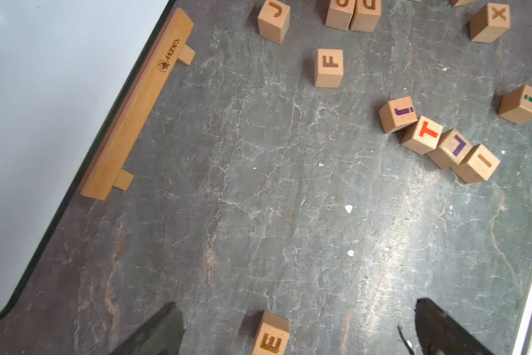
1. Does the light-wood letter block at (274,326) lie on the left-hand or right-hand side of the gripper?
Compared with the jaws, the light-wood letter block at (274,326) is off to the left.
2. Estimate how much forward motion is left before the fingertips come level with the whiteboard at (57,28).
Projected onto the approach axis, the distance from the fingertips to the whiteboard at (57,28) comes to 147 mm.
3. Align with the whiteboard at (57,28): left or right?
For alignment with the whiteboard at (57,28), the direction of travel is left.
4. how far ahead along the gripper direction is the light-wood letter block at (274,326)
Along the gripper's pointing direction, the light-wood letter block at (274,326) lies ahead of the fingertips by 86 mm.
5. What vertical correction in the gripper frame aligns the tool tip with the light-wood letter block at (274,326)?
The up/down move of the end effector in its own frame that lines it up with the light-wood letter block at (274,326) is 143 mm down.
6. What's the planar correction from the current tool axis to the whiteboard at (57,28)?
In gripper coordinates, pointing the fingers straight at the whiteboard at (57,28) calls for a shift of 184 mm left and 102 mm up.
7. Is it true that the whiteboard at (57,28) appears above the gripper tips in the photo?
Yes.
